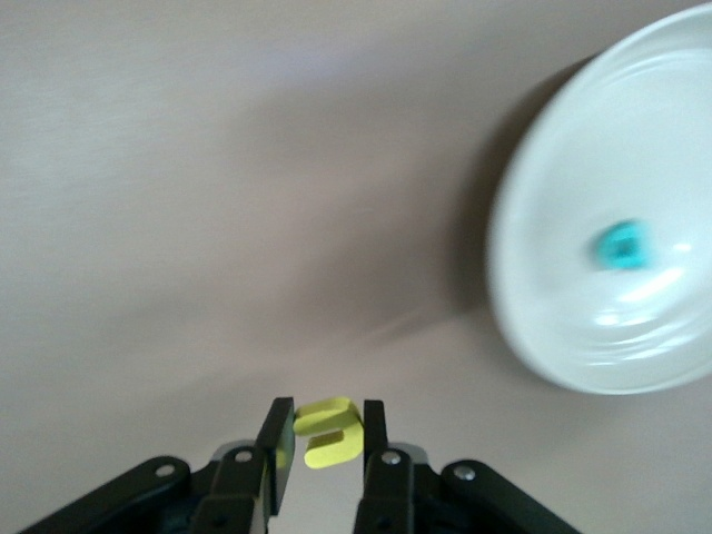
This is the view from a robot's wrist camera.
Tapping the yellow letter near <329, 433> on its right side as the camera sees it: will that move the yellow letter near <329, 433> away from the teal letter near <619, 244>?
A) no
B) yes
B
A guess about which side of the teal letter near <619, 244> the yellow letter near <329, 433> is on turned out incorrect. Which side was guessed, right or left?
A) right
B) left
A
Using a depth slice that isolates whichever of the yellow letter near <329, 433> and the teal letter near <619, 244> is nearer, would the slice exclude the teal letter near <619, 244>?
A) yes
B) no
A
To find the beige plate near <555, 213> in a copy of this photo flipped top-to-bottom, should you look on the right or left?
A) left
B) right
B
